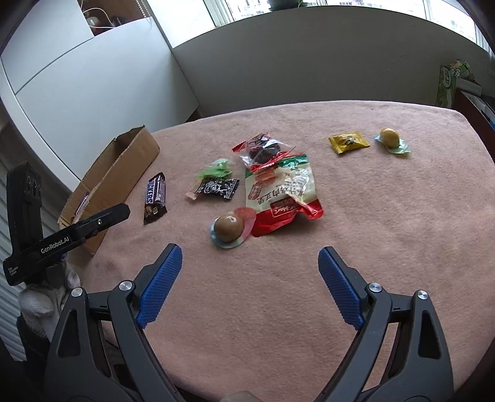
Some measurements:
(1) If I flick the cardboard box at (107, 185) sideways toward whichever left-or-right border of the image is farthest, does it go right or left?
Options: right | left
Solution: right
(2) After turning this image 90 degrees to the left, is the cardboard box at (107, 185) in the bottom or top half?
Options: bottom | top
Solution: bottom
